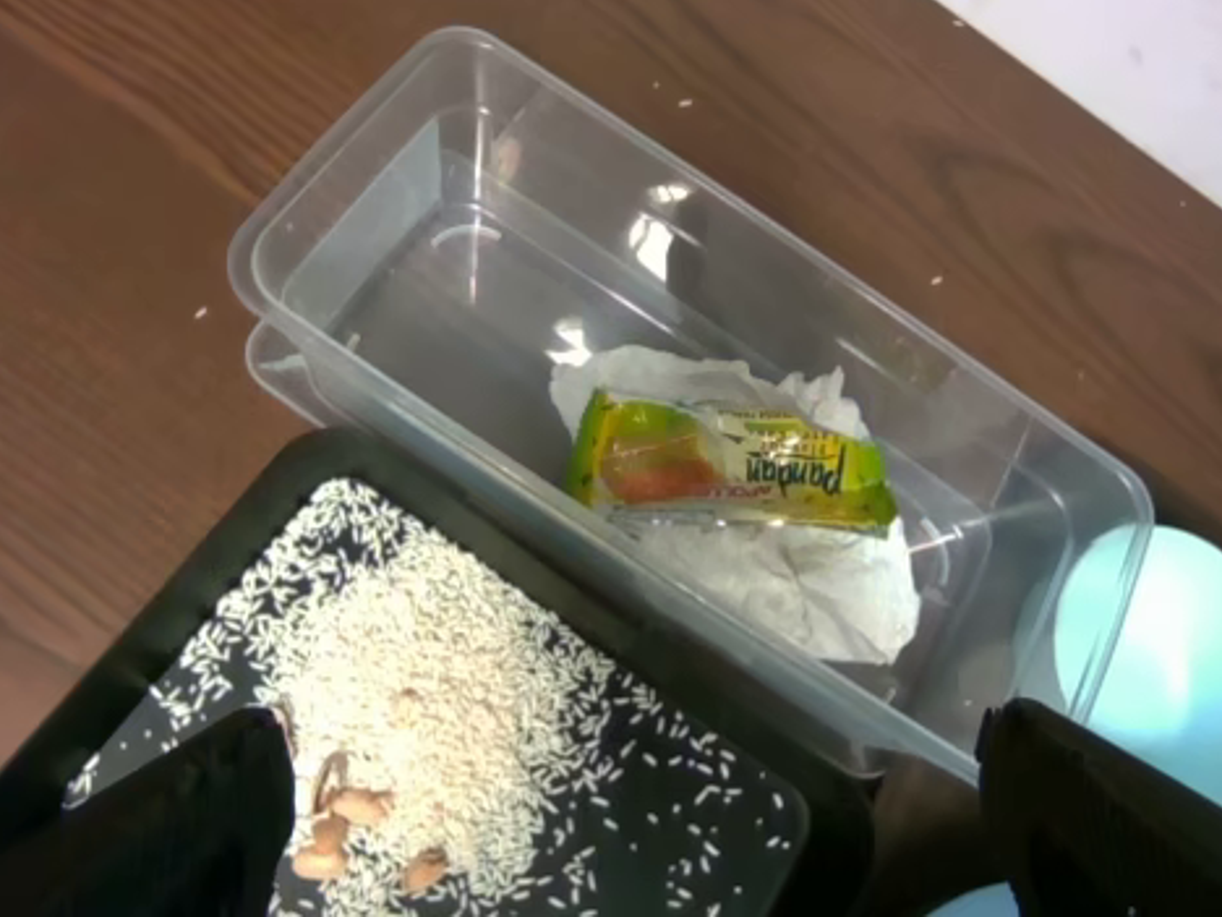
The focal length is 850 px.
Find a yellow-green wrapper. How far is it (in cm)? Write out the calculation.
Position in the image: (732, 466)
Edge pixels: (575, 445), (887, 481)
Apparent span = √((887 - 575)² + (481 - 445)²) = 314 px
True span ≈ 13.2 cm
Depth = focal length × true span / apparent span = 850 × 13.2 / 314 = 35.7 cm
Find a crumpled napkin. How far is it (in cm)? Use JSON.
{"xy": [795, 565], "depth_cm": 35.4}
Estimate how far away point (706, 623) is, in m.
0.301
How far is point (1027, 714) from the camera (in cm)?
8.5
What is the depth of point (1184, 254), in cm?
49.5
